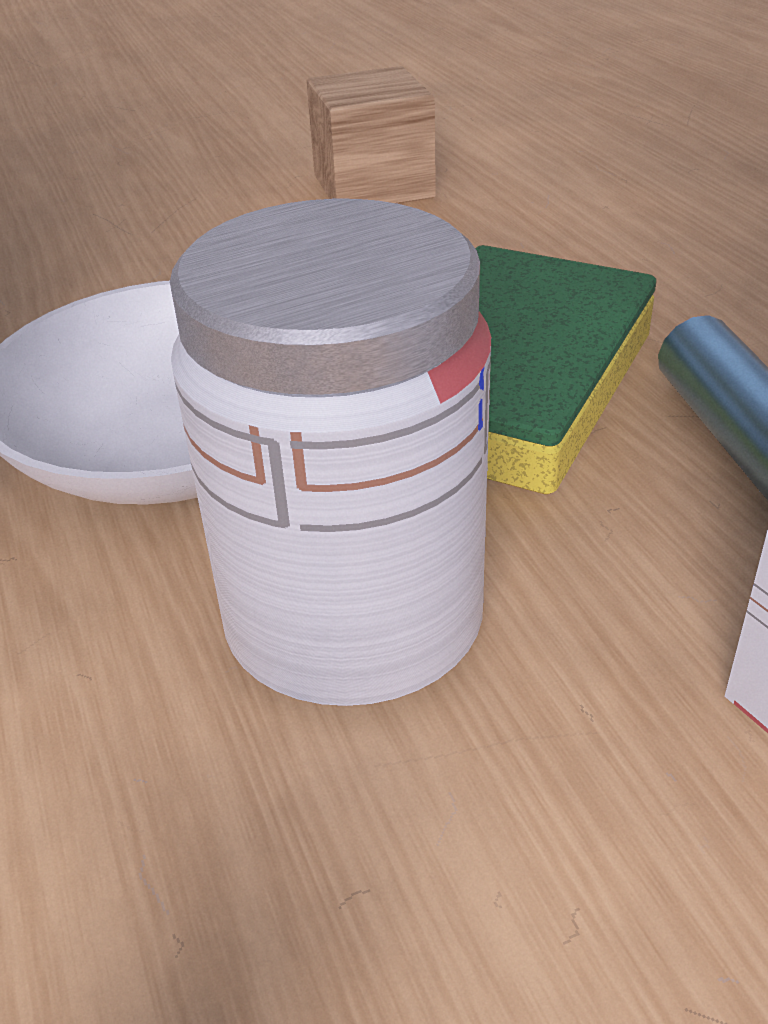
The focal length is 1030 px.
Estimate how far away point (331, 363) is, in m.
0.20
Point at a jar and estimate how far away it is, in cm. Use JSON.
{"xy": [338, 441], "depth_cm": 20.3}
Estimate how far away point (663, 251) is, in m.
0.45
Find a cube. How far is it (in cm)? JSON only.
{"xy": [373, 135], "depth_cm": 47.7}
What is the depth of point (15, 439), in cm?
32.8
